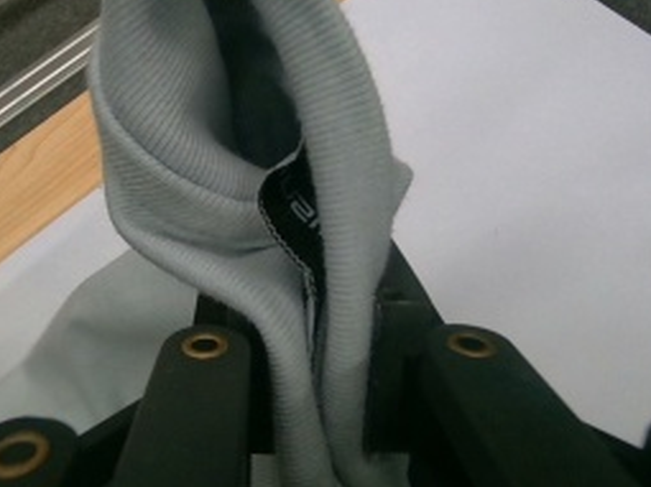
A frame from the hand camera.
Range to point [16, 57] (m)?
~1.144 meters
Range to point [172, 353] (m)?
~0.072 meters
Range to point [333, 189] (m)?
~0.073 meters
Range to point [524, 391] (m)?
~0.068 meters
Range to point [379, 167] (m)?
~0.075 meters
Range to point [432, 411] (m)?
~0.072 meters
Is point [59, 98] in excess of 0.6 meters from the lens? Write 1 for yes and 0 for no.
1
